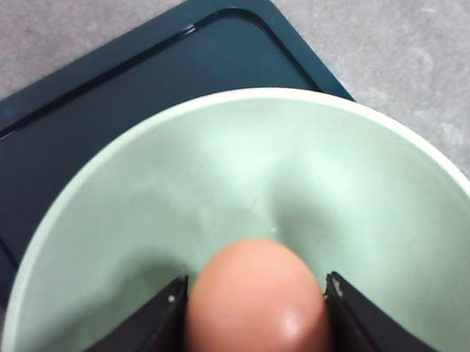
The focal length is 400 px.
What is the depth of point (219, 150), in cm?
13.3
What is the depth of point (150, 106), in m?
0.178
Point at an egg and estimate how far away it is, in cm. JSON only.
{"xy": [258, 336], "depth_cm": 9.8}
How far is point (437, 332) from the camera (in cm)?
12.7
